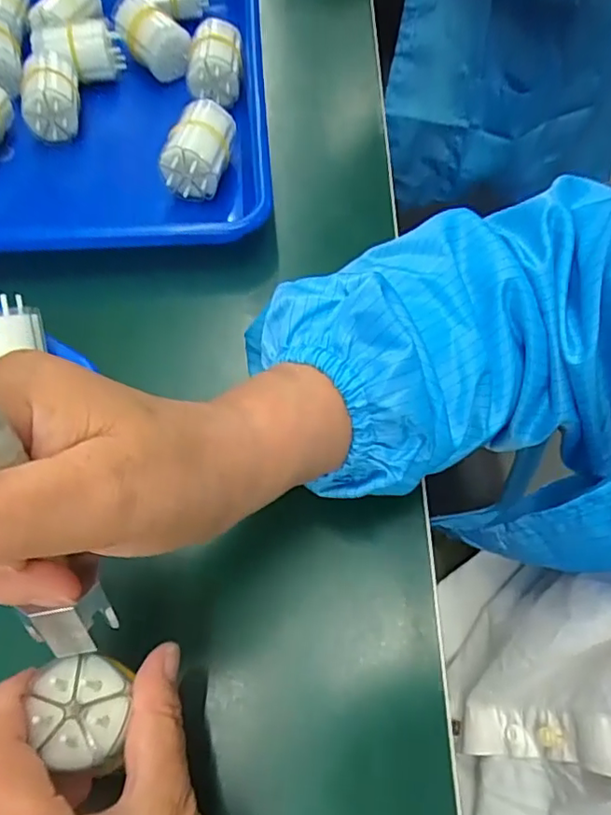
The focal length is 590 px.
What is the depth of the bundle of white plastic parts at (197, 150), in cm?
39.1
